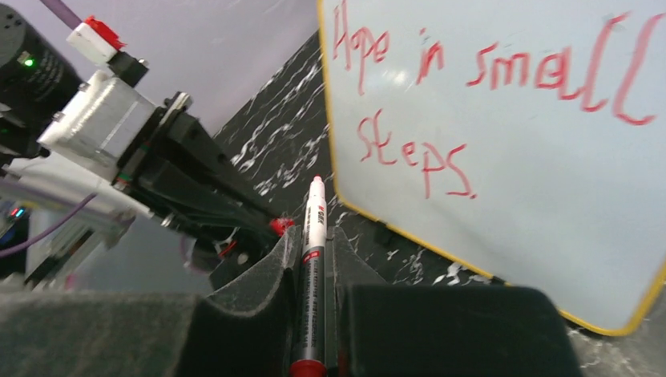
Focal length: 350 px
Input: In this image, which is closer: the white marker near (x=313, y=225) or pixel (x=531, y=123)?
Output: the white marker near (x=313, y=225)
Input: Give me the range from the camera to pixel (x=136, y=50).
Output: approx. 65.0 centimetres
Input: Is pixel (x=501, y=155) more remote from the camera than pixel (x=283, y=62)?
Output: no
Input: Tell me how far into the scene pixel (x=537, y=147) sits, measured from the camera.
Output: approx. 27.1 centimetres
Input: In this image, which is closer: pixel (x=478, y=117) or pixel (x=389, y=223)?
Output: pixel (x=478, y=117)
